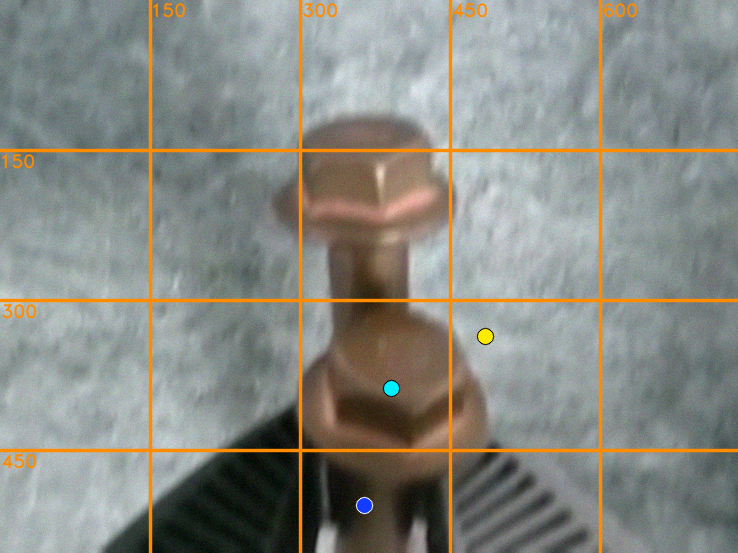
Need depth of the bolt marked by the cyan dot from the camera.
The bolt marked by the cyan dot sits about 99mm away.
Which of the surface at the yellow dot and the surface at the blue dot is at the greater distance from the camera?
The surface at the yellow dot, it's more distant.
